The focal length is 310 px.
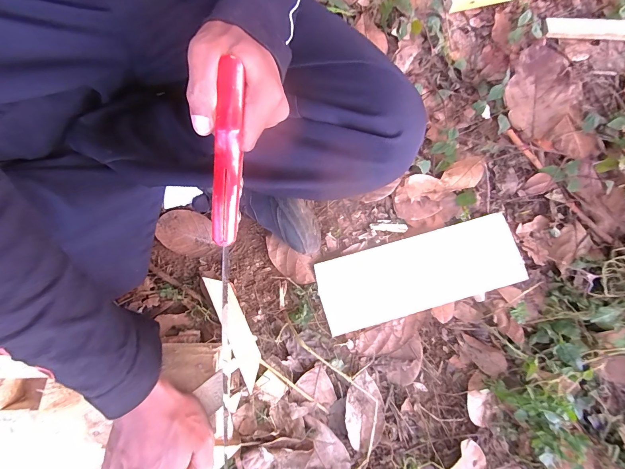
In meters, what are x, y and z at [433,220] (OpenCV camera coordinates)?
(0.194, -0.023, 0.493)

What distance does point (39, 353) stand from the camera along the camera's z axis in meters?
0.234

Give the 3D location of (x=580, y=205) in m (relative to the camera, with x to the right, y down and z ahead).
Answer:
(0.440, -0.048, 0.506)

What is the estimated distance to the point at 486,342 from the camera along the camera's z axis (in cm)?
45.6

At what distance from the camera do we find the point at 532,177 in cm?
51.7

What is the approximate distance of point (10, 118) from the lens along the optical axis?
33.2cm

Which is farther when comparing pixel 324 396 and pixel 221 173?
pixel 324 396

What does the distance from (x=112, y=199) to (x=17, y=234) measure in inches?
6.61

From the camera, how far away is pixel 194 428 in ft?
0.973

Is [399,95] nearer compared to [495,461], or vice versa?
[399,95]

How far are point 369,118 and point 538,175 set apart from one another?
39.2 centimetres

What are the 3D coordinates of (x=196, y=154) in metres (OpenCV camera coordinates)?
(-0.140, -0.096, 0.371)

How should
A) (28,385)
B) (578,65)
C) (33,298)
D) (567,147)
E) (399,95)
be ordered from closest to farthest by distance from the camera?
(33,298) → (399,95) → (28,385) → (567,147) → (578,65)

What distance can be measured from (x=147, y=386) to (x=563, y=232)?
60.8cm

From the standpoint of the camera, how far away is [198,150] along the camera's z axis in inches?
14.57

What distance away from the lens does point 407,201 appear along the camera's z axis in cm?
49.6

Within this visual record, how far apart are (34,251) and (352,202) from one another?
1.266 feet

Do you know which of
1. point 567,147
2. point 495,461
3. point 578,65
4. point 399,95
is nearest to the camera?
point 399,95

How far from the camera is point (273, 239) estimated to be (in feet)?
1.590

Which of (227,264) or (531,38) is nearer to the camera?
(227,264)

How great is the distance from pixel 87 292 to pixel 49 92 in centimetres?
24.7

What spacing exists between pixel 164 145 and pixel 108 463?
0.337m

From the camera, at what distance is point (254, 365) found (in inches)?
16.56
